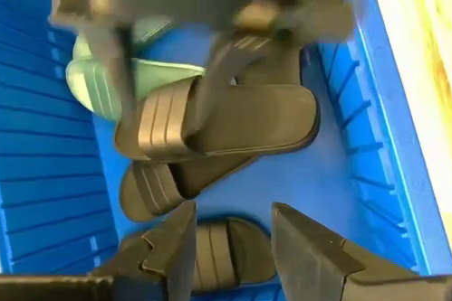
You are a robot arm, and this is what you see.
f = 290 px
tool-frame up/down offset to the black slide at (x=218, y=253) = down: 20 cm
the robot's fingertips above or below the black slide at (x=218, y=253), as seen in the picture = above
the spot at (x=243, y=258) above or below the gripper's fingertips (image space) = below
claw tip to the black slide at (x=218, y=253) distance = 31 cm
